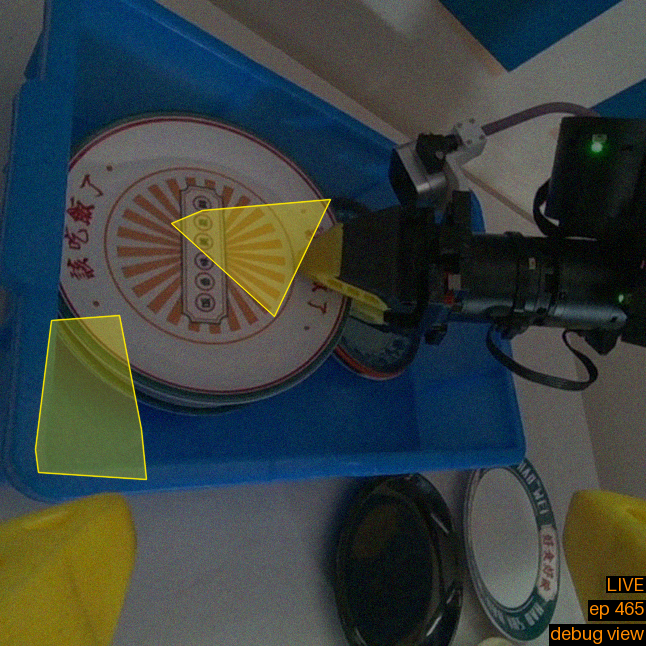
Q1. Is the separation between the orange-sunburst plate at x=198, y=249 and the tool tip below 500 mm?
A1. yes

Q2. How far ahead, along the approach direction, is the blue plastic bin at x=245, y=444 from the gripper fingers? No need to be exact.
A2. ~207 mm

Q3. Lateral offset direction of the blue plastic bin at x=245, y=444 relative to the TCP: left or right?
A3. left

